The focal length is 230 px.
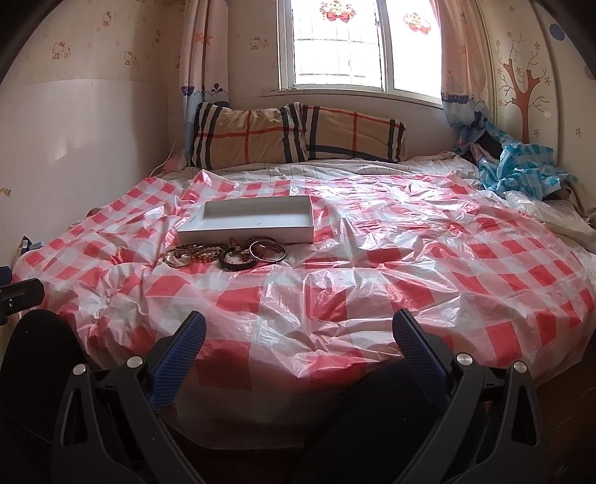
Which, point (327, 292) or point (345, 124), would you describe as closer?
point (327, 292)

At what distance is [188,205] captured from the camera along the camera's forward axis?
72.9 cm

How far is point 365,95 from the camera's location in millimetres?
1105

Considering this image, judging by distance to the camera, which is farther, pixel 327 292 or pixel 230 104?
pixel 230 104

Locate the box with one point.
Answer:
(247, 222)

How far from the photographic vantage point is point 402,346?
0.299 ft

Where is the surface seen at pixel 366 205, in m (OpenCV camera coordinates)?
(0.171, -0.113, 0.560)

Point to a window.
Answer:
[357,44]

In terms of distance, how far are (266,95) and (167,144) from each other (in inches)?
28.72

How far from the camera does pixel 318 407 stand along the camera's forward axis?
191 mm

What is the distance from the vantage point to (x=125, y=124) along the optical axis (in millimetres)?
803

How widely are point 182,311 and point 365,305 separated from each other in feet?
0.72

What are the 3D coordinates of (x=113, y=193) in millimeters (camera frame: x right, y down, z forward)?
(-910, -277, 823)

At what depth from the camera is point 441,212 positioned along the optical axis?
52.6 centimetres

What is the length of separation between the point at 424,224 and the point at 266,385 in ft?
1.51

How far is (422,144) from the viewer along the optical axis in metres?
1.19

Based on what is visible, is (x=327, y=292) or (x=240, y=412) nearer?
(x=240, y=412)

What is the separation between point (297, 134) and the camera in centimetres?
110.5

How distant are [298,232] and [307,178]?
1.860 feet
